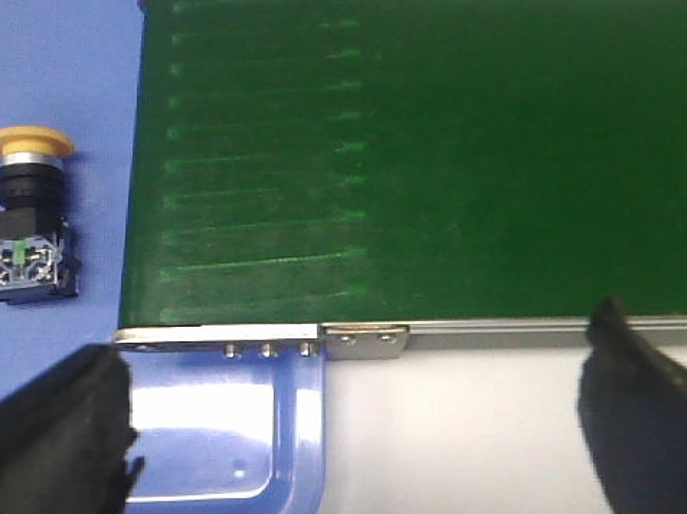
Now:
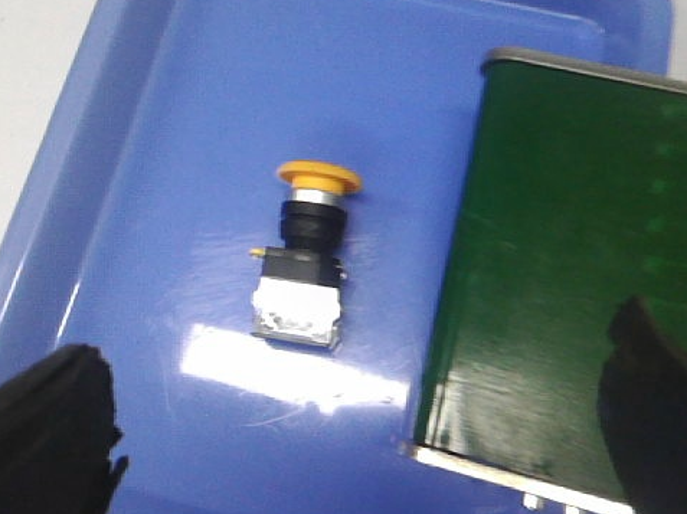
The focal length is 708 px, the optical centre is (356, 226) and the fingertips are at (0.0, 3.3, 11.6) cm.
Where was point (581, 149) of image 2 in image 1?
[229, 51]
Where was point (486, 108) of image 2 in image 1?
[147, 37]
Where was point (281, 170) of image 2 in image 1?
out of view
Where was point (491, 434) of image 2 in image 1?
[190, 303]
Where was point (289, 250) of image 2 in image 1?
[5, 212]
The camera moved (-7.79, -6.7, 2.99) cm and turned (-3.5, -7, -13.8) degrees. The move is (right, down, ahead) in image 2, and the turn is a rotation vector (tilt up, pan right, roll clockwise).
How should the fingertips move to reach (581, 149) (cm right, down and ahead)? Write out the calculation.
In image 1: (229, 51)
Lens distortion: small
Without the rotation = (229, 51) rotated by (3.5, 7, 13.8) degrees = (365, -8)
Shift in x = 365 - 581 = -216 px
Pixels from centre = 365 - 356 = 9 px
Depth = (focal length * move right - pixels from centre * move ahead) / shift = (708 * (-7.79) - 9 * 2.99) / (-216) = (-5515.32 - 26.91) / (-216) = -5542.23 / (-216) = 25.7 cm
Right of the camera = (x - centre x) * depth / focal length = (581 - 356) * 25.7 / 708 = 8.2 cm
Down from the camera = (y - centre y) * depth / focal length = (149 - 226) * 25.7 / 708 = -2.8 cm
Offset = (right, down, depth) - fingertips = (8.2, -2.8, 25.7) - (0.0, 3.3, 11.6) = (8.2, -6.1, 14.1) cm
Between the fingers? no
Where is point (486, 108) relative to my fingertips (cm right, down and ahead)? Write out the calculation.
In image 1: (147, 37)
Lens distortion: small
Without the rotation = (147, 37) rotated by (3.5, 7, 13.8) degrees = (290, -39)
Shift in x = 290 - 486 = -196 px
Pixels from centre = 290 - 356 = -66 px
Depth = (focal length * move right - pixels from centre * move ahead) / shift = (708 * (-7.79) - (-66) * 2.99) / (-196) = (-5515.32 - (-197.34)) / (-196) = -5317.98 / (-196) = 27.1 cm
Right of the camera = (x - centre x) * depth / focal length = (486 - 356) * 27.1 / 708 = 5.0 cm
Down from the camera = (y - centre y) * depth / focal length = (108 - 226) * 27.1 / 708 = -4.5 cm
Offset = (right, down, depth) - fingertips = (5.0, -4.5, 27.1) - (0.0, 3.3, 11.6) = (5.0, -7.8, 15.5) cm
Between the fingers? no
